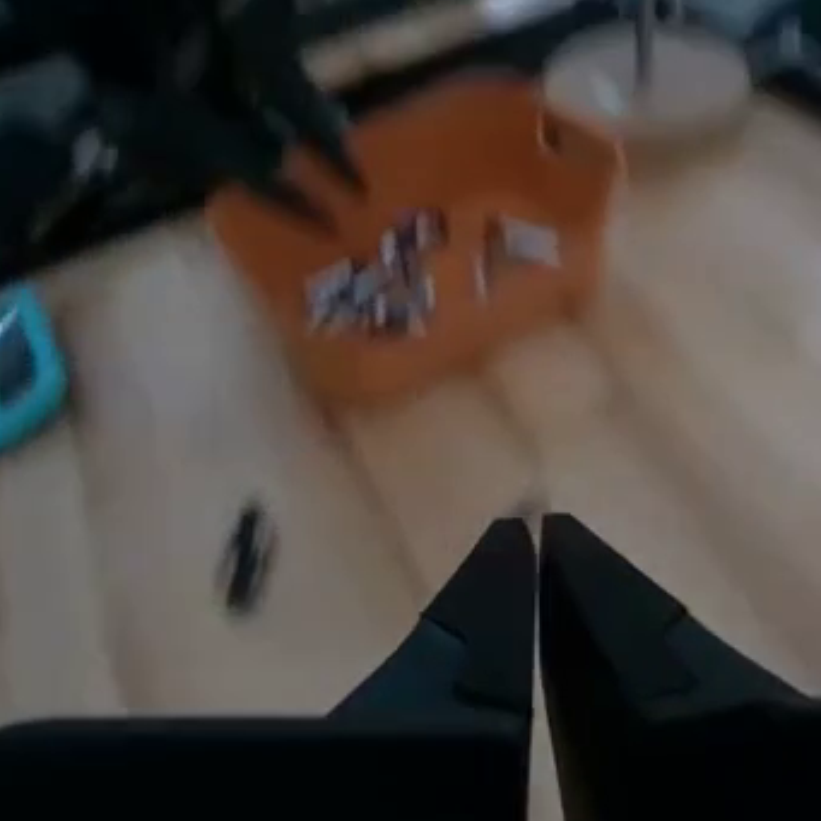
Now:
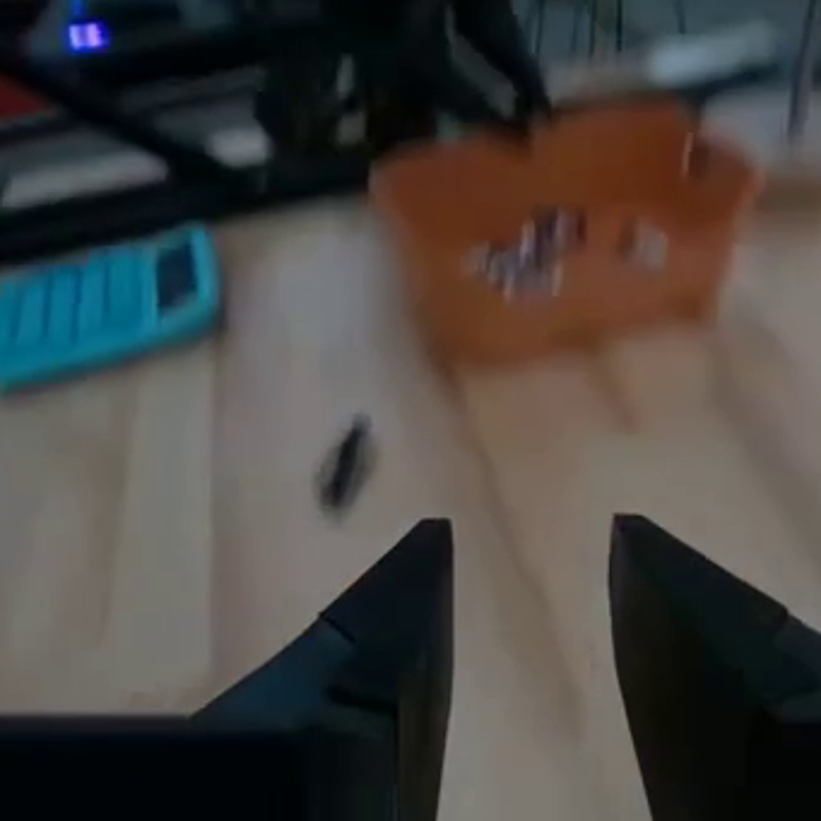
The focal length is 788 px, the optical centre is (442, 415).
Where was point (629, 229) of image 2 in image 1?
[494, 220]
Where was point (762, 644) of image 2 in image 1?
on the gripper
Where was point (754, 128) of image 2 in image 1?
[603, 83]
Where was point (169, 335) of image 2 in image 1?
[17, 431]
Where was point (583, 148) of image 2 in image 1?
[430, 137]
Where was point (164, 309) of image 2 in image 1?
[5, 402]
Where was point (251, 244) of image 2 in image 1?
[86, 285]
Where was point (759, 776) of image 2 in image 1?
on the gripper
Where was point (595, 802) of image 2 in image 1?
out of view
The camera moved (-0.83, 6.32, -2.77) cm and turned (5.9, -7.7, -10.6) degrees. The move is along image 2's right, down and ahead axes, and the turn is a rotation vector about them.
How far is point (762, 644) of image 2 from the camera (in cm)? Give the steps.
Same point in image 1: it moves with the camera, so can't triangulate
Depth ≈ 6.8 cm
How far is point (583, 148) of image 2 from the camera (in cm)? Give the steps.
Same point in image 1: (430, 137)
Lens distortion: small
With the camera's turn undone = (430, 137) rotated by (-5.9, 7.7, 10.6) degrees = (578, 235)
Shift in y = 235 - 148 = 87 px
Pixels from centre = 235 - 415 = -180 px
Depth = (focal length × move down - pixels from centre × move ahead) / shift = (788 × 6.32 - (-180) × (-2.77)) / 87 = (4980.16 - 498.6) / 87 = 4481.56 / 87 = 51.5 cm
